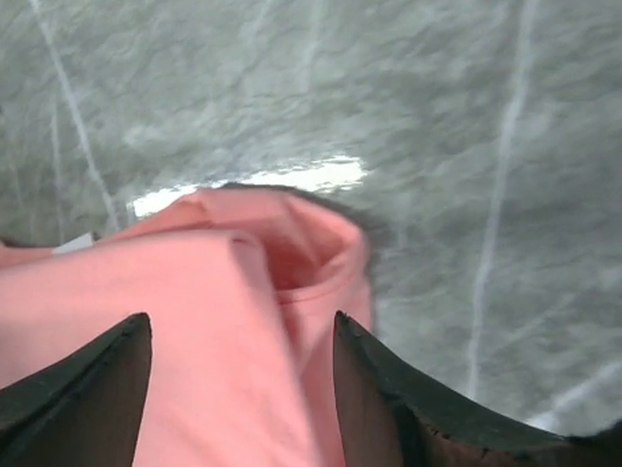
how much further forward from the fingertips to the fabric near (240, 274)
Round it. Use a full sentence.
Moving straight along its axis, the tool tip reaches the level of the fabric near (240, 274) after 0.04 meters.
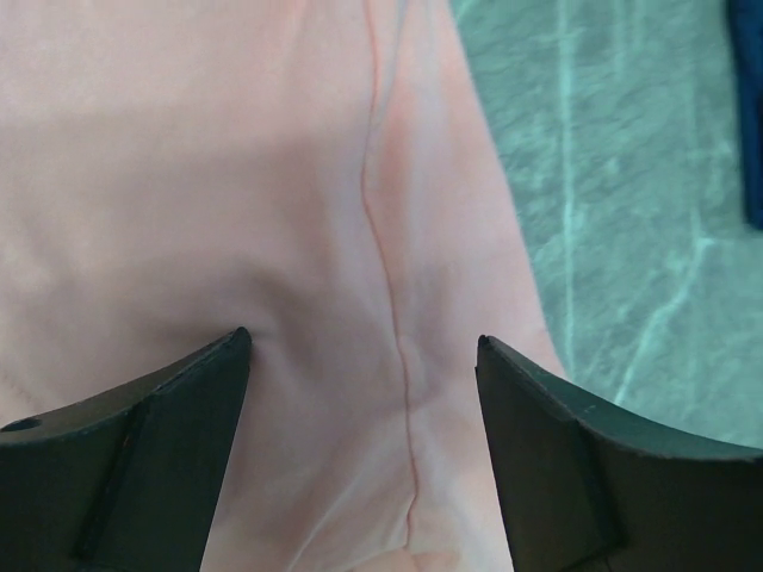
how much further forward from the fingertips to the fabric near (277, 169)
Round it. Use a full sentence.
Moving straight along its axis, the tool tip reaches the level of the fabric near (277, 169) after 0.05 meters.
